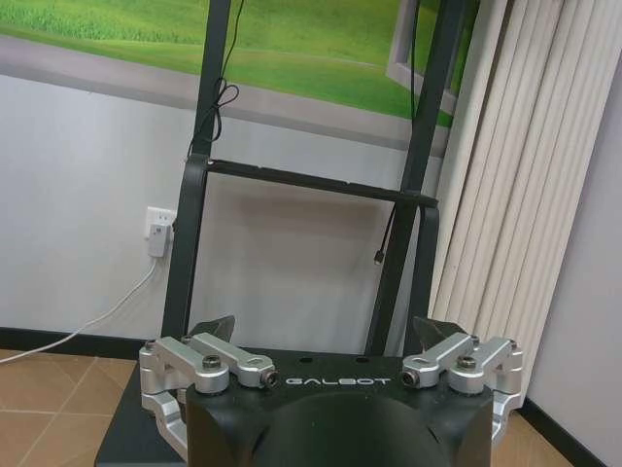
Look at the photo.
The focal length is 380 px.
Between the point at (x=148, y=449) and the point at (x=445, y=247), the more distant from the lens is the point at (x=445, y=247).
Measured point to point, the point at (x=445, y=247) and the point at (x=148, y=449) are 0.78 m apart.
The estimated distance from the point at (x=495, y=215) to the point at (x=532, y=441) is 0.61 m.
